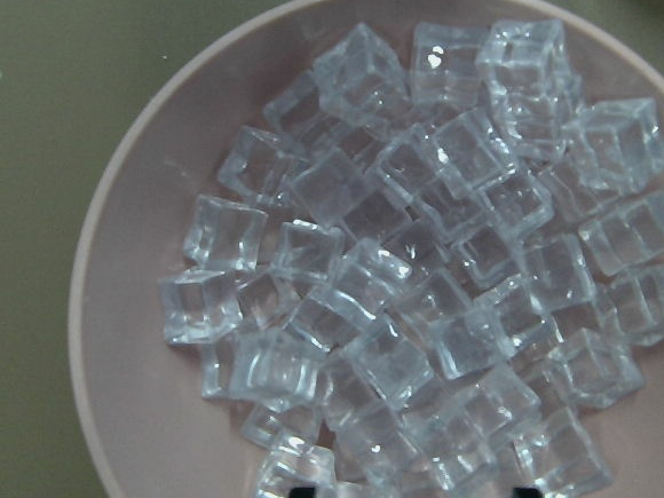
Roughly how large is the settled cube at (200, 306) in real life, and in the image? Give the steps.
Physical span ≈ 2.7 cm
Edge pixels: (196, 268), (205, 343)
Span in pixels = √((205 - 196)² + (343 - 268)²) = 76 px
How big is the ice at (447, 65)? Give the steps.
Physical span ≈ 2.5 cm
Edge pixels: (444, 102), (451, 27)
Span in pixels = √((451 - 444)² + (102 - 27)²) = 75 px
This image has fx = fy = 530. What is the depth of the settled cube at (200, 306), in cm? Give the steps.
Distance from the camera = focal length × physical span / span in pixels = 530 × 2.7 / 76 = 18.8 cm
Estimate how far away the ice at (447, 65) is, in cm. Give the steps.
Distance from the camera = focal length × physical span / span in pixels = 530 × 2.5 / 75 = 17.7 cm
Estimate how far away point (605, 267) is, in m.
0.18
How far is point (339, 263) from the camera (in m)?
0.19
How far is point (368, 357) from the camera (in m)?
0.18
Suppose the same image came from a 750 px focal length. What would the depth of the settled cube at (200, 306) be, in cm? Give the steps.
Distance from the camera = focal length × physical span / span in pixels = 750 × 2.7 / 76 = 26.6 cm
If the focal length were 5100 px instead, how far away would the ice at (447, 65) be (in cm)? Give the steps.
Distance from the camera = focal length × physical span / span in pixels = 5100 × 2.5 / 75 = 170.0 cm
